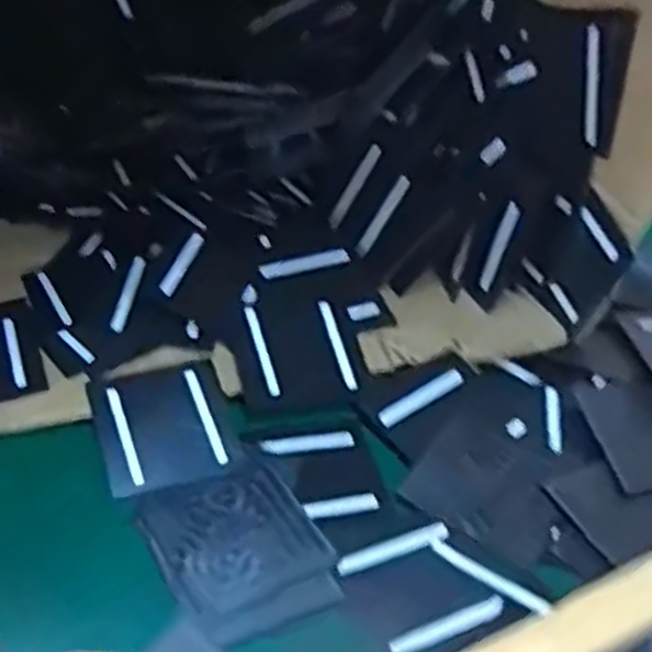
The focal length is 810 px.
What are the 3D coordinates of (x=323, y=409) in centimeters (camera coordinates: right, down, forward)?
(-0.4, 5.2, 49.4)

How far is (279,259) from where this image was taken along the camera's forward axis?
0.56 metres

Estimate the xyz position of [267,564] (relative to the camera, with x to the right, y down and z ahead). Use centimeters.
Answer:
(-3.1, 12.3, 40.7)

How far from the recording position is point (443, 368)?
53.2 centimetres

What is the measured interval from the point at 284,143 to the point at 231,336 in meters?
0.20

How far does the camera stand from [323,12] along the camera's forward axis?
2.122ft

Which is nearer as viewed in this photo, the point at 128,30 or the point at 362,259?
the point at 362,259

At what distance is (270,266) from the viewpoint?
1.814 feet

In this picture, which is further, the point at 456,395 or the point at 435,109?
the point at 435,109

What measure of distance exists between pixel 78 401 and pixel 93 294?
0.09m

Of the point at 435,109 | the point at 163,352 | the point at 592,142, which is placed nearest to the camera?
the point at 163,352

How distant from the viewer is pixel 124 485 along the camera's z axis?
1.428ft

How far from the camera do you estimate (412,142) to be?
2.006 feet

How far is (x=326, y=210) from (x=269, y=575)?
0.31m

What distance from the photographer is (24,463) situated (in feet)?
1.45

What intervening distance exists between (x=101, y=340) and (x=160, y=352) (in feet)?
0.13

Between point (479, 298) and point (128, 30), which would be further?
point (128, 30)

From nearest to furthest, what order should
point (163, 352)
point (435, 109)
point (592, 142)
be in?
1. point (163, 352)
2. point (592, 142)
3. point (435, 109)

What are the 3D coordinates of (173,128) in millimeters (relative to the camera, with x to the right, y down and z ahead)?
(-114, -140, 603)

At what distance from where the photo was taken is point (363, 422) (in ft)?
1.61

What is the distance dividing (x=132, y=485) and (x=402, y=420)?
0.540 feet

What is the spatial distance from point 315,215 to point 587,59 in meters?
0.20

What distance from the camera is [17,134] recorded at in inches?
25.16
